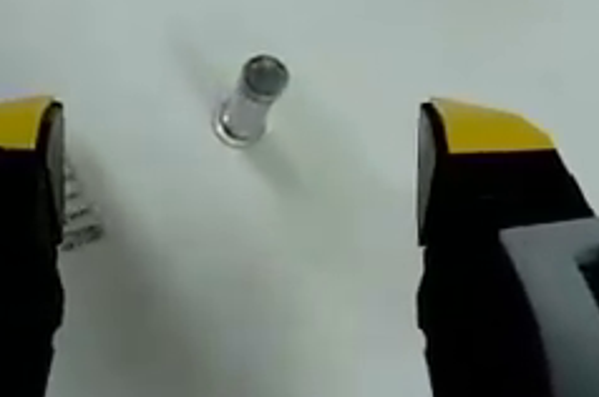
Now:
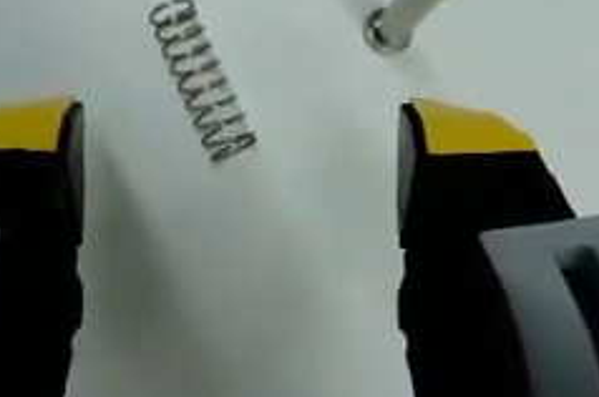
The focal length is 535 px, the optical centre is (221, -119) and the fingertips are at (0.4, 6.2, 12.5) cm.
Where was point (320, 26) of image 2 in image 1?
[175, 115]
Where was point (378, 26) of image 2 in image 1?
[226, 120]
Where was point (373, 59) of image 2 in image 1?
[225, 150]
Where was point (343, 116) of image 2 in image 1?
[200, 201]
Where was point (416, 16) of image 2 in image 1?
[254, 119]
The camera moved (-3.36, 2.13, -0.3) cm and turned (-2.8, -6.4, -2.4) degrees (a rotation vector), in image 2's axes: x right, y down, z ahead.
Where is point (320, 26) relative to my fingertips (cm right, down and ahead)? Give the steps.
In image 1: (175, 115)
Lens distortion: too large to triangulate
Depth by eye ≈ 16.8 cm
Right of the camera ≈ 3.2 cm
Down from the camera ≈ 4.7 cm
Offset = (right, down, depth) - fingertips = (3.2, 4.7, 16.8) - (0.4, 6.2, 12.5) = (2.8, -1.5, 4.3) cm
Would the fingertips close on that exact spot? no
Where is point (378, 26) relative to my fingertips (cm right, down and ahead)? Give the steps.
In image 1: (226, 120)
Lens distortion: too large to triangulate
Depth by eye ≈ 16.3 cm
Right of the camera ≈ 5.1 cm
Down from the camera ≈ 4.7 cm
Offset = (right, down, depth) - fingertips = (5.1, 4.7, 16.3) - (0.4, 6.2, 12.5) = (4.7, -1.5, 3.8) cm
Would the fingertips close on that exact spot? no
